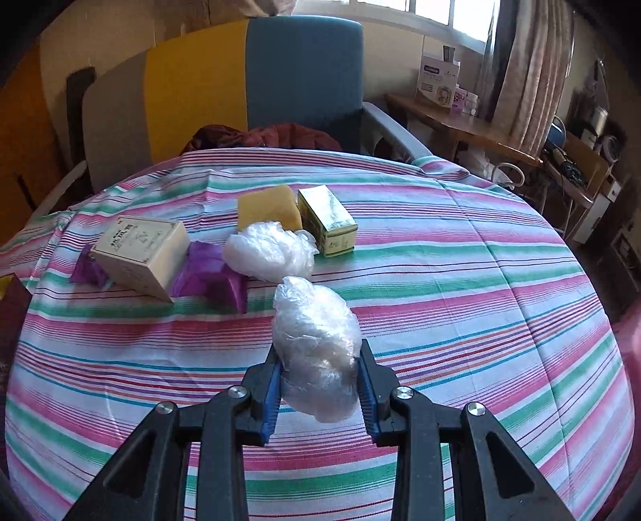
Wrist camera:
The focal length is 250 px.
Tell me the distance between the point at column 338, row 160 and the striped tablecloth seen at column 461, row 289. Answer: 0.267 meters
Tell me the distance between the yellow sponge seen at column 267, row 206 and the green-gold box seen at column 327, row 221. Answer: 0.056 meters
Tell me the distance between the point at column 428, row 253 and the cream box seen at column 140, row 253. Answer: 0.263 meters
